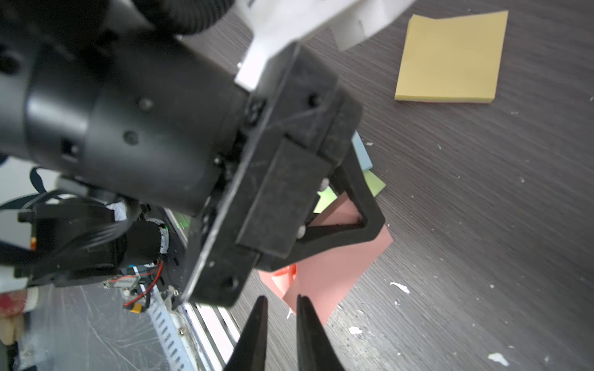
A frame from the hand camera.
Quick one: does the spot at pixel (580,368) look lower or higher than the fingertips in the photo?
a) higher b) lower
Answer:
b)
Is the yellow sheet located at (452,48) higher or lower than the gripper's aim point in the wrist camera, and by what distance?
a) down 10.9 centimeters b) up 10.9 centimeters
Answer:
b)
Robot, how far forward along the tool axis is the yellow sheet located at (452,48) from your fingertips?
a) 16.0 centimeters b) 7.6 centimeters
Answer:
a)
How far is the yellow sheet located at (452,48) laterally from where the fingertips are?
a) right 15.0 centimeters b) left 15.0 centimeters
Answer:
a)
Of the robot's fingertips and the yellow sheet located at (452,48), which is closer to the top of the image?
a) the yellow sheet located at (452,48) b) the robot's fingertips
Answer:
a)
